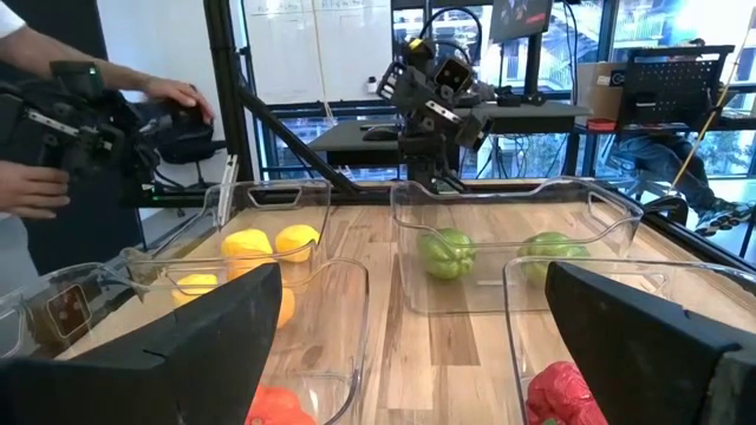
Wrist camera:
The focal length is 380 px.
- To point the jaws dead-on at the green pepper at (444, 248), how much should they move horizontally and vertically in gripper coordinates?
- 58 mm right, then 139 mm down.
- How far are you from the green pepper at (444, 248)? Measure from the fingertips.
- 346 mm.
